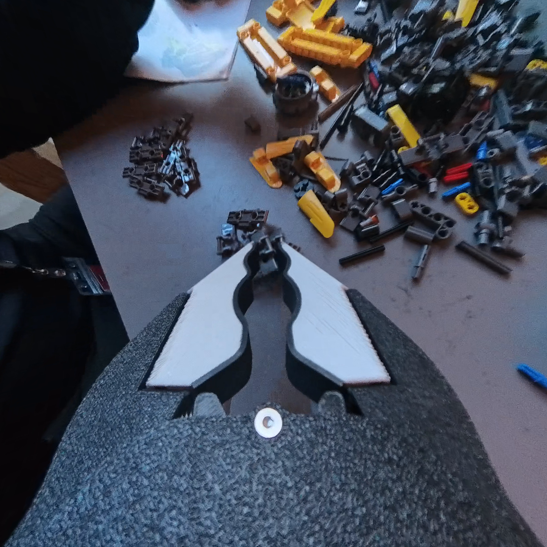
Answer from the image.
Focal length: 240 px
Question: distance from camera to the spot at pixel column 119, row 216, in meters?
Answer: 0.227 meters

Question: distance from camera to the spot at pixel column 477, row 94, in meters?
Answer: 0.166 meters

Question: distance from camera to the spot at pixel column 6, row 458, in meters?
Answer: 0.216 meters

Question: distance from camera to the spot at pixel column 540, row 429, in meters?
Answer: 0.129 meters

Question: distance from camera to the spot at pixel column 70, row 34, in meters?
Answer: 0.215 meters

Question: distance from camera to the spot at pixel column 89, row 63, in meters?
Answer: 0.237 meters

